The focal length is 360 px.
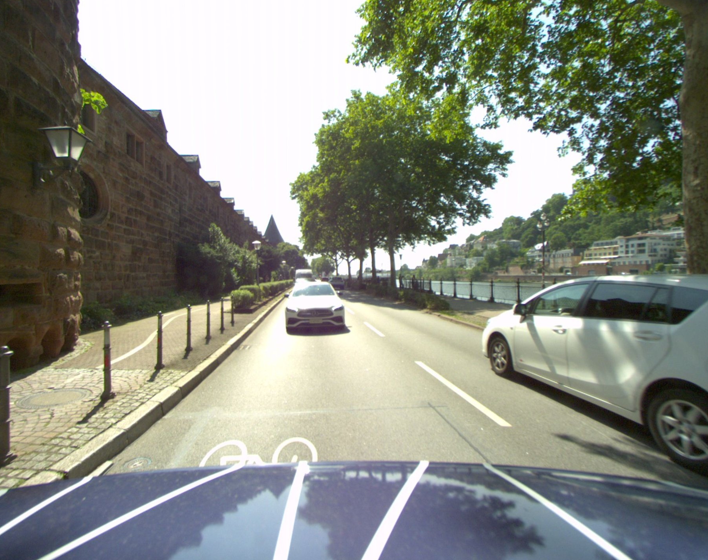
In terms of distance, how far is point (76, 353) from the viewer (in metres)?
6.71

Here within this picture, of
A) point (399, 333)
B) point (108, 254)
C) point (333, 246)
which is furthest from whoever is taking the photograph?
point (333, 246)

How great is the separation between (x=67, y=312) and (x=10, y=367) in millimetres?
1389

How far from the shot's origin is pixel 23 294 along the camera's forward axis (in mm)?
4848

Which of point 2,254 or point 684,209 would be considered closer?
point 2,254

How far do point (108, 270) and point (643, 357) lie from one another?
49.2 ft

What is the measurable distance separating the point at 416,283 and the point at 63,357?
36.0m

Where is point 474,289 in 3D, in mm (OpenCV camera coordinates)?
(7027, 555, 23057)

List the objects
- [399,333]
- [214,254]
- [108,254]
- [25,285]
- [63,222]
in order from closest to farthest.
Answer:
[25,285], [63,222], [399,333], [108,254], [214,254]

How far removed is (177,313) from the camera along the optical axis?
14878mm

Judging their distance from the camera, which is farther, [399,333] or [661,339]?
[399,333]

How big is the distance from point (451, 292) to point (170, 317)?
63.4ft

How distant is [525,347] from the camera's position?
535 centimetres

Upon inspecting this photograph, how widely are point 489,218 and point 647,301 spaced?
29247 mm

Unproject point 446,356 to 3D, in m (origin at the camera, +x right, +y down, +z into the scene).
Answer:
(1.97, 1.73, 8.43)

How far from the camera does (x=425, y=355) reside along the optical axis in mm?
8396

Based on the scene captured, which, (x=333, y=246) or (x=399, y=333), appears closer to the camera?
(x=399, y=333)

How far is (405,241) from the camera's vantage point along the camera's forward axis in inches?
2047

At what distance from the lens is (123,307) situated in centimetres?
1212

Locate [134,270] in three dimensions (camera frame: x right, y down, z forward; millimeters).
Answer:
(-9828, -421, 14718)

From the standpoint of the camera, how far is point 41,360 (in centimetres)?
533

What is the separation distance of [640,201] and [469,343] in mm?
5599

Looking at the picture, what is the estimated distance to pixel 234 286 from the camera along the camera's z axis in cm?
3068
